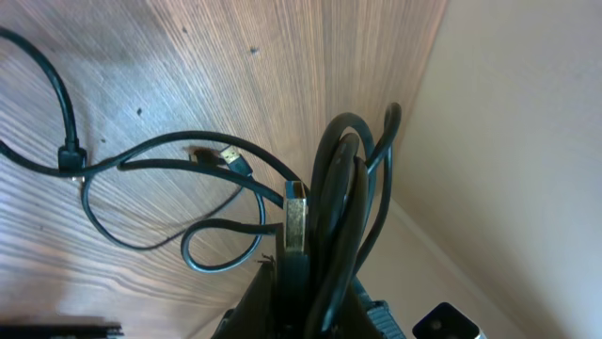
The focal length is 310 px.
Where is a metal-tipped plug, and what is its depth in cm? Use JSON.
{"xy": [295, 212], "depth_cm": 7.4}
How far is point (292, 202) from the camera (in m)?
0.074
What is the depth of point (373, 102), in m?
0.543
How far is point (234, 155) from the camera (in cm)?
39.4
